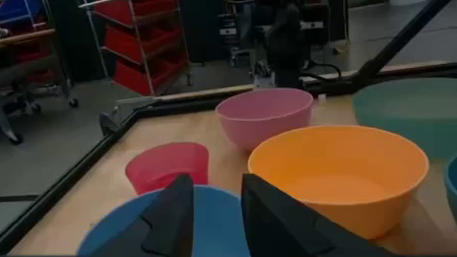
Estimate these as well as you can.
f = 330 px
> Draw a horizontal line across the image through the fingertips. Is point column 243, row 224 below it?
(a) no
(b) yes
(b)
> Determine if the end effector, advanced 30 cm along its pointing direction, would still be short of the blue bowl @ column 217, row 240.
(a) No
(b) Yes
(a)
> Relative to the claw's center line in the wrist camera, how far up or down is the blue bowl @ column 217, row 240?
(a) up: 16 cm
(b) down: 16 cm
(b)
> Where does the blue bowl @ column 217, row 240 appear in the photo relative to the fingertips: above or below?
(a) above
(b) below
(b)
